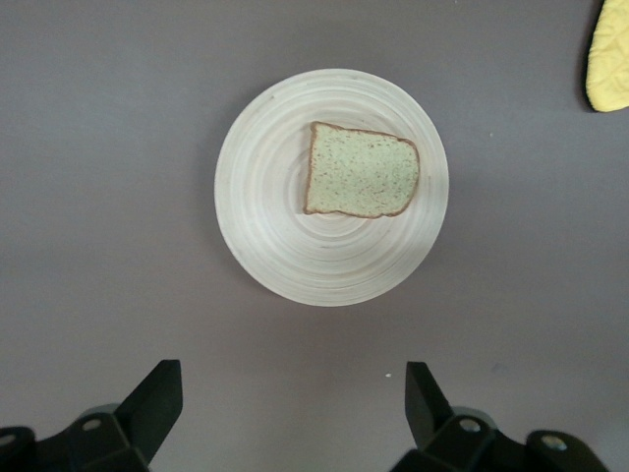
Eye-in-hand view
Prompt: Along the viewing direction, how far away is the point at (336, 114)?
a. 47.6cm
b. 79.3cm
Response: a

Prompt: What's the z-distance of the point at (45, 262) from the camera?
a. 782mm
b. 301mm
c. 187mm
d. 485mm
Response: d

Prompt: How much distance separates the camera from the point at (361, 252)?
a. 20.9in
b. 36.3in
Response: a

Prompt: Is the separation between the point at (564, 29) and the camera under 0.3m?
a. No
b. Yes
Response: a

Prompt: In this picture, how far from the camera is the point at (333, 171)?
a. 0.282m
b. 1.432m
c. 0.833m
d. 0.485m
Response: d

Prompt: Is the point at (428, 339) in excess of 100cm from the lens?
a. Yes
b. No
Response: b

